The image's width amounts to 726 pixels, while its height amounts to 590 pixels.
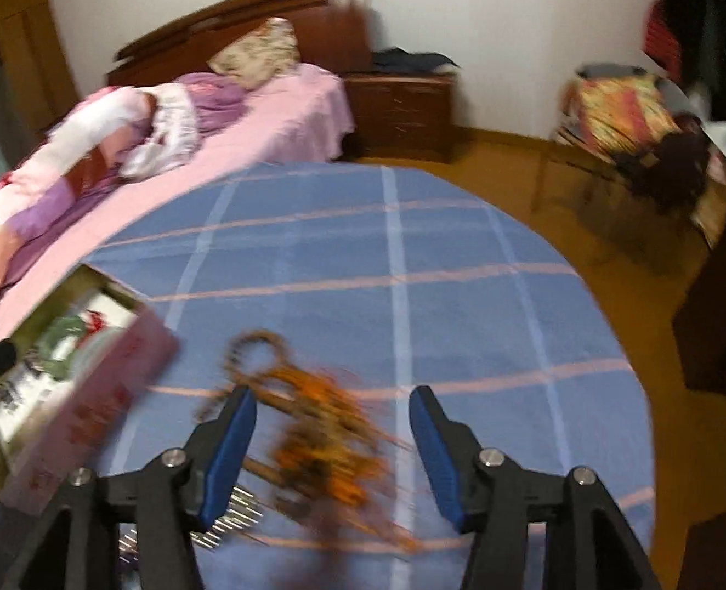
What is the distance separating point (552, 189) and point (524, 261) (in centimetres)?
151.6

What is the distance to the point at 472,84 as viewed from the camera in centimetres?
158.1

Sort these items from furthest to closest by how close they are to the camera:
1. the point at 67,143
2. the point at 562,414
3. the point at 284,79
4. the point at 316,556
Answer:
the point at 284,79 > the point at 67,143 > the point at 562,414 > the point at 316,556

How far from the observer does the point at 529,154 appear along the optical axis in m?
1.68

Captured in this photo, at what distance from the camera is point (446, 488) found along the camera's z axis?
0.07 meters

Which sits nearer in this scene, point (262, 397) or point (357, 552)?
point (357, 552)

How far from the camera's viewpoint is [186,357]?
0.722 feet

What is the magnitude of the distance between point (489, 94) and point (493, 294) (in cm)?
190.9

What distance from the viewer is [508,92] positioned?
5.102 feet

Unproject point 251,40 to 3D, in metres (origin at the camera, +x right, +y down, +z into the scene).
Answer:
(-0.525, -1.323, 1.292)

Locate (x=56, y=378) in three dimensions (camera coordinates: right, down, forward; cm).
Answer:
(-26.9, 7.2, 19.7)

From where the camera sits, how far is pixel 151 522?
1.79 inches

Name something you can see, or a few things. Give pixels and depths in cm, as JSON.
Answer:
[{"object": "beads", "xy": [322, 426], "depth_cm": 16.6}, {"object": "box", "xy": [75, 388], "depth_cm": 15.1}]

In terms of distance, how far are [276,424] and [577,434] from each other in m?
0.18

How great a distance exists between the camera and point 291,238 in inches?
11.56

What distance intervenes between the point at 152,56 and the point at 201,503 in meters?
2.58

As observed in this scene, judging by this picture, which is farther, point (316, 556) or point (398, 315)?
point (398, 315)

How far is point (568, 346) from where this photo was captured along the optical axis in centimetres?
19.3
